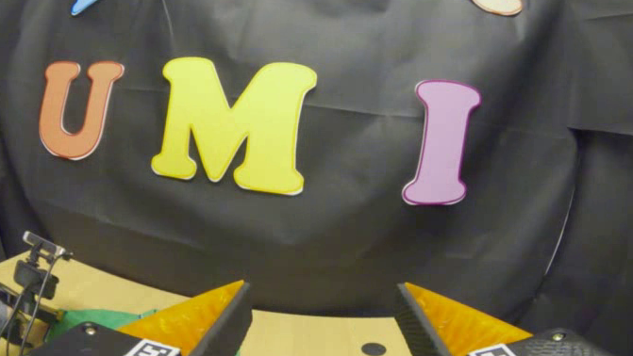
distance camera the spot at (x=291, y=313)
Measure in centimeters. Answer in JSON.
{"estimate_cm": 71.7}
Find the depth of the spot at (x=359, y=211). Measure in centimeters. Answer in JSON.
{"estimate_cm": 66.8}
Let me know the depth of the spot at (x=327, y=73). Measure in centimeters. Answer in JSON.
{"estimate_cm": 64.6}
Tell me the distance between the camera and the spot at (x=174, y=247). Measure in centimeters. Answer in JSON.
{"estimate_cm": 66.0}
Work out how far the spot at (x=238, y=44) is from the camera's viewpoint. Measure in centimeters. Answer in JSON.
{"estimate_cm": 63.0}
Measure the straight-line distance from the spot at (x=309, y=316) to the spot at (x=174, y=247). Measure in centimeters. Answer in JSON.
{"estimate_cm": 38.8}
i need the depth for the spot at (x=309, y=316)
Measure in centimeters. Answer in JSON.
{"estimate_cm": 70.4}
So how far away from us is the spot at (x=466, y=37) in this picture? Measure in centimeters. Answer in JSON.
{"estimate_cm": 61.4}
